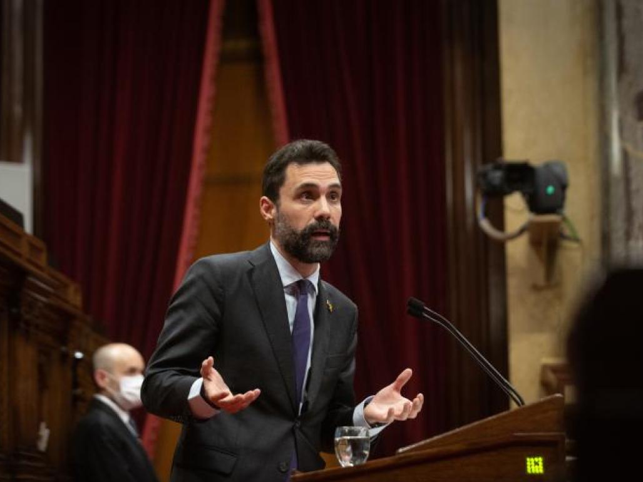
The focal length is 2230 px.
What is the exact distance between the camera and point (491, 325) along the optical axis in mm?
12926

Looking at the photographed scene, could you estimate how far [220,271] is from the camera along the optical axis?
596 cm

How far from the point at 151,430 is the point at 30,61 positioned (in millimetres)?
2619

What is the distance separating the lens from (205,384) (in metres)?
5.06

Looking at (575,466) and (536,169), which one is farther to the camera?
(536,169)

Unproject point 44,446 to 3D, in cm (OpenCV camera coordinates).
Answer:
(-127, 94, 1018)

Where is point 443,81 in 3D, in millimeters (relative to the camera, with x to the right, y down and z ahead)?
(740, -969, 13505)

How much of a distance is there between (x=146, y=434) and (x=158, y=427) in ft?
0.31

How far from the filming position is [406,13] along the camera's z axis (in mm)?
13717

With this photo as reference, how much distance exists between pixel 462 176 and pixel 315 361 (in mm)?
7377

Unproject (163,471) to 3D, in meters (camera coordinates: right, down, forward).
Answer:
(-0.95, 1.38, 13.41)

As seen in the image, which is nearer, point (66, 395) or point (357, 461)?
point (357, 461)

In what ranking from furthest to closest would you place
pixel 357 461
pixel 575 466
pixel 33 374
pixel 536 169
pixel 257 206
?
pixel 257 206, pixel 536 169, pixel 33 374, pixel 357 461, pixel 575 466

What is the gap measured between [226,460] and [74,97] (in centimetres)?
881

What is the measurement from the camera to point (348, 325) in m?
6.35

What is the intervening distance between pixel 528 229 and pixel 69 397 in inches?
107

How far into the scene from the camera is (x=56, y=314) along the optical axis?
10.8m

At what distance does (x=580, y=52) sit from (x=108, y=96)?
3.03 m

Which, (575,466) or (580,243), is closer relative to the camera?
(575,466)

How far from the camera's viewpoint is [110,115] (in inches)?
552

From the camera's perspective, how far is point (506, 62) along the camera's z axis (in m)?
13.1

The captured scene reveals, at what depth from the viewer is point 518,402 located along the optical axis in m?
5.64

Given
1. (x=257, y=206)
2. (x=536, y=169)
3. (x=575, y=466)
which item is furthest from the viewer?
(x=257, y=206)
